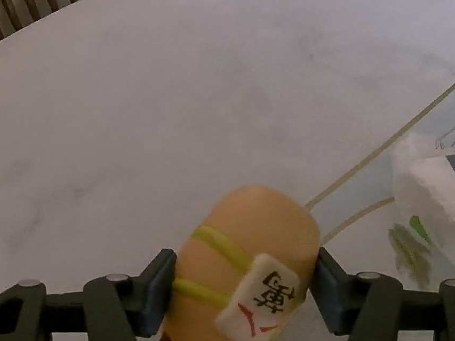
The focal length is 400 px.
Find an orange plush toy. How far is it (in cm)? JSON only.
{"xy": [245, 268], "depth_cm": 11.9}
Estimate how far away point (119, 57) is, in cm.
28.9
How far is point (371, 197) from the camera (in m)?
0.211
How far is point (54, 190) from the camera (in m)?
0.220
